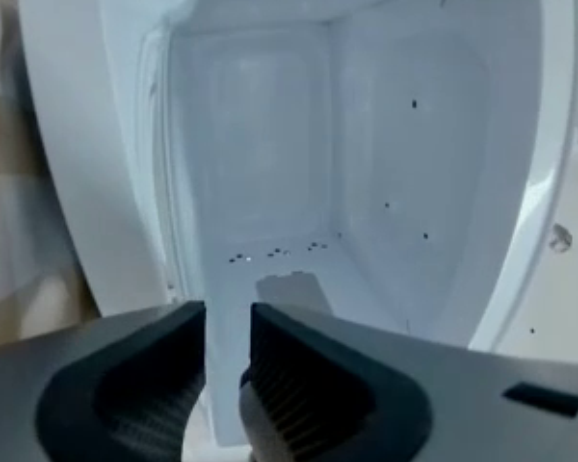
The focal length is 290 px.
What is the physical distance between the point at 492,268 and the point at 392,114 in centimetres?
16.1

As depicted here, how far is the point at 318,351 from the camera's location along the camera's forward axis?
0.08 meters

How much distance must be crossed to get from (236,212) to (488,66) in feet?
1.00

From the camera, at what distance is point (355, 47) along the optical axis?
0.26 metres

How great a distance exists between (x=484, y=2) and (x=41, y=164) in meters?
0.23

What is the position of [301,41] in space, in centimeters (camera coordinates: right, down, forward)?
(2.2, -21.7, 29.3)

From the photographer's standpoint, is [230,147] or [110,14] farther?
[230,147]

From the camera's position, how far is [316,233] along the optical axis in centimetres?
40.7

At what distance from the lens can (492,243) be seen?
0.16 metres

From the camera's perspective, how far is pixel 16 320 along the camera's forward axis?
7.5cm

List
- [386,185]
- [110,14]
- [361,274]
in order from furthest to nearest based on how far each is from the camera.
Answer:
[361,274] > [386,185] > [110,14]

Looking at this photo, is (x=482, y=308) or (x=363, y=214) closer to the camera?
(x=482, y=308)

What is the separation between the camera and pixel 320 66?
313 mm

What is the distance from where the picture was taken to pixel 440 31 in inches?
6.14

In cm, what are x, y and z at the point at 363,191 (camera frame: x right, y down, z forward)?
(8.6, -4.4, 33.6)

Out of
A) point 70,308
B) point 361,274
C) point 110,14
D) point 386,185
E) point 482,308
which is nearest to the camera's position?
point 110,14

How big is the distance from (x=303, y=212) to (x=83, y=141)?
33.2 cm

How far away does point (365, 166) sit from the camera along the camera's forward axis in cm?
32.1

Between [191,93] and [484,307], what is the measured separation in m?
0.33

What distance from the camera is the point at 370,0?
0.20 m

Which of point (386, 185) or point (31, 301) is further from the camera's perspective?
point (386, 185)

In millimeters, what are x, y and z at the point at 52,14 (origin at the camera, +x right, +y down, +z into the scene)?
(-67, -61, 51)

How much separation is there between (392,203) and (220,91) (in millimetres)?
224
